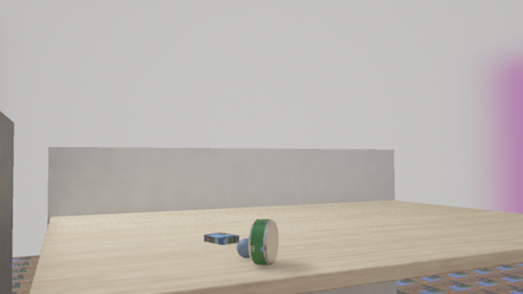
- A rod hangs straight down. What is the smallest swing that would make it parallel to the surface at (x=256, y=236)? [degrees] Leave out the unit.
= 22
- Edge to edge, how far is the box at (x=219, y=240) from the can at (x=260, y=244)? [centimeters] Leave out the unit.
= 18.7
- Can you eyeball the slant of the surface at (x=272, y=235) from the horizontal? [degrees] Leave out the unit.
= 90
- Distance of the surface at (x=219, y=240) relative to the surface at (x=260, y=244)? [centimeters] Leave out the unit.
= 27.2
